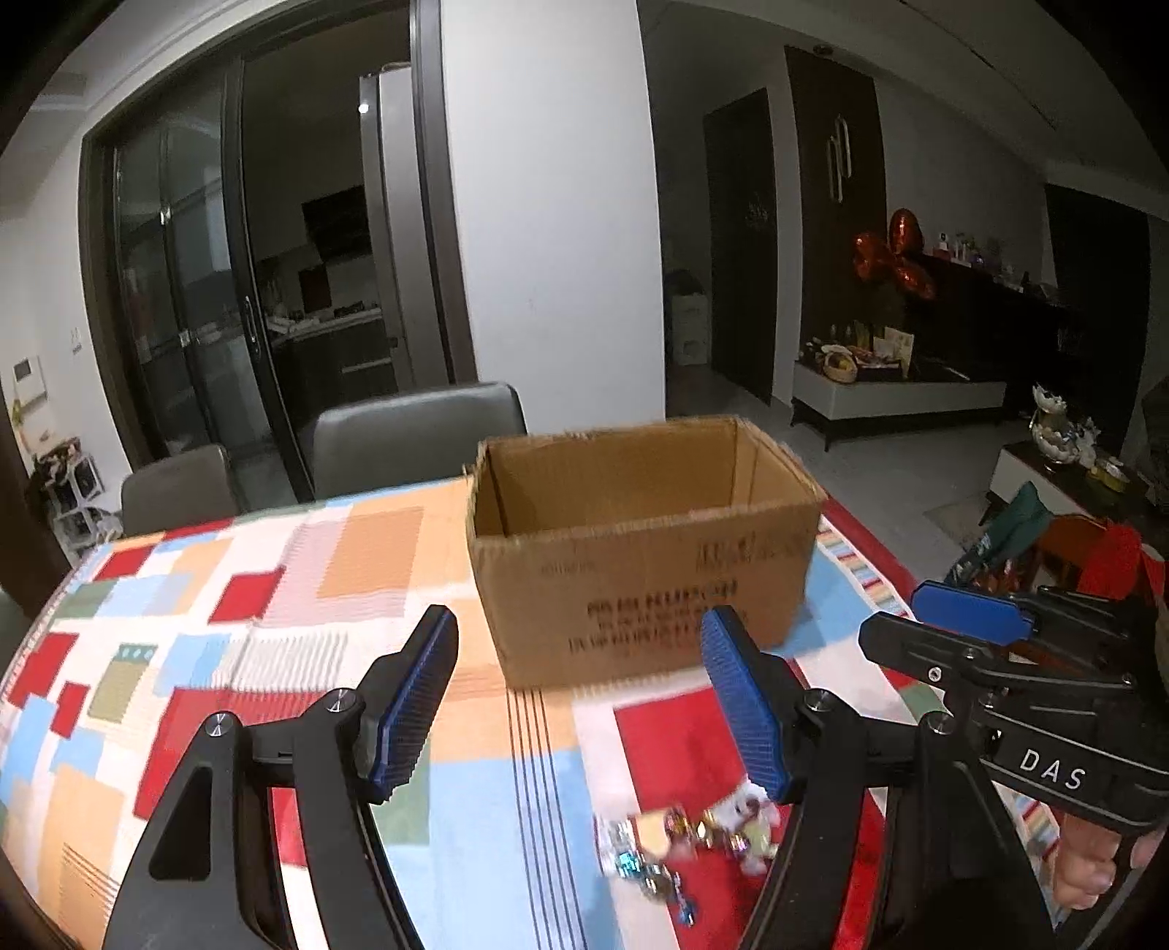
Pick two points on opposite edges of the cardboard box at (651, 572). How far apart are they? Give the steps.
True size ≈ 20.3 cm
Edge pixels: (636, 428), (662, 672)
Size in the image = sqrt((662 - 636)^2 + (672 - 428)^2) = 245 px
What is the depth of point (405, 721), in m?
0.077
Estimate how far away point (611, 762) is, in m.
0.275
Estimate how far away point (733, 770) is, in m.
0.257
